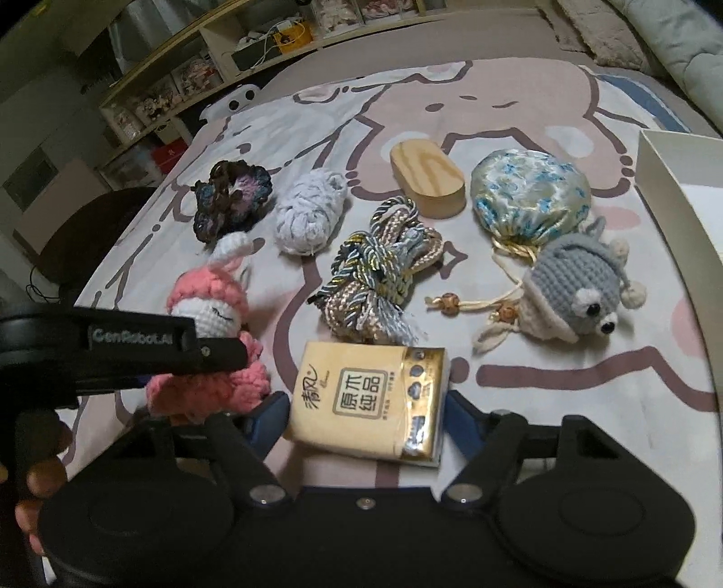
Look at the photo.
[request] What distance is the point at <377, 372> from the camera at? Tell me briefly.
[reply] About 130 mm.
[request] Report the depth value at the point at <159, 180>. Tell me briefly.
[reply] About 1284 mm.
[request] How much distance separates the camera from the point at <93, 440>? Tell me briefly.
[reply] Around 196 mm.
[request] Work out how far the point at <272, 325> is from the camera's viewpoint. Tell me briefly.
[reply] Somewhere near 219 mm.
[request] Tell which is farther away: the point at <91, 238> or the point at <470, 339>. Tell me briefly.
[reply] I think the point at <91, 238>.
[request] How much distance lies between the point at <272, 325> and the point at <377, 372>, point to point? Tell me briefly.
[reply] That's roughly 114 mm.
